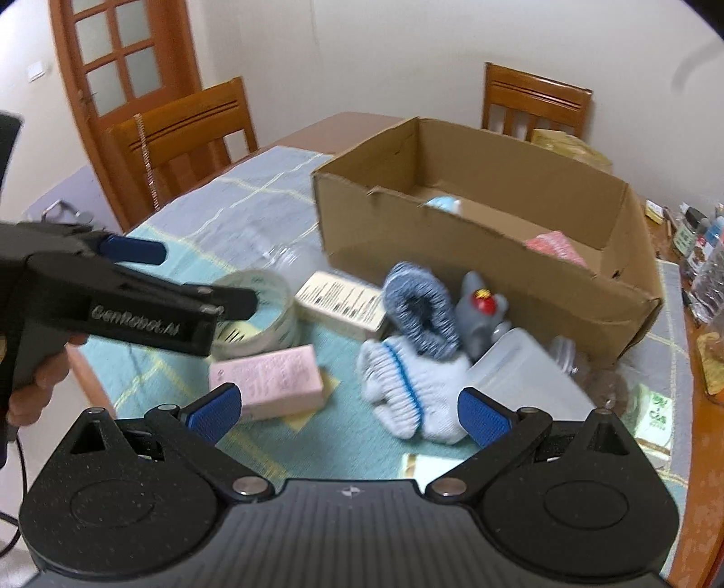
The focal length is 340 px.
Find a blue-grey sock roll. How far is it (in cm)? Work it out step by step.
Pixel: (421, 312)
Edge pixels: (397, 331), (449, 294)
Span in the image = √((449 − 397)² + (331 − 294)²) = 64 px
Physical span ≈ 3.9 cm
Distance = focal length × physical span ÷ span in the image = 340 × 3.9 ÷ 64 = 20.7 cm
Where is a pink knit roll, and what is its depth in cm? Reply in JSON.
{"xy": [554, 244], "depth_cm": 29.6}
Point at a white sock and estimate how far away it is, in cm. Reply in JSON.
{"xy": [407, 389], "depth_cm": 20.3}
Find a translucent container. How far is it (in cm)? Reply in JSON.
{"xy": [525, 380], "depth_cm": 15.5}
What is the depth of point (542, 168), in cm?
32.7
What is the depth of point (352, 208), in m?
0.261
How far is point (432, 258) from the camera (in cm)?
24.5
